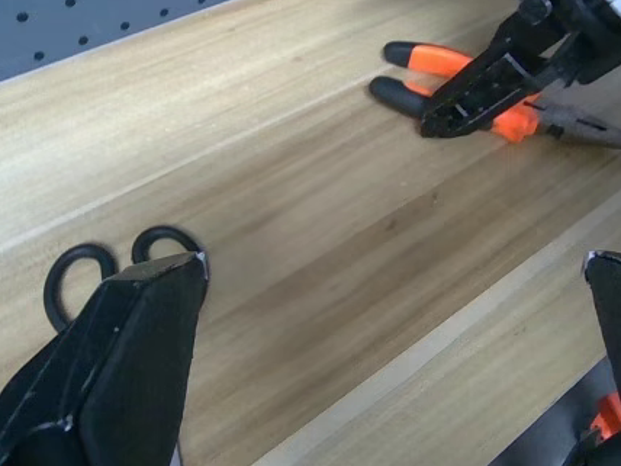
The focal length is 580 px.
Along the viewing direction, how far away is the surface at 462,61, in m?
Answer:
Approximately 0.312 meters.
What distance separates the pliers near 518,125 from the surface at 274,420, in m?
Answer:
Somewhere around 0.194 meters.
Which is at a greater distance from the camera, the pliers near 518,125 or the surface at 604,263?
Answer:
the pliers near 518,125
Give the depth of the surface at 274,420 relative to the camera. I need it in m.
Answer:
Maybe 0.226 meters.
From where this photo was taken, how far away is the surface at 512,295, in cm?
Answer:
Roughly 25.8 centimeters from the viewpoint.
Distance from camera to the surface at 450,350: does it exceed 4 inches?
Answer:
yes
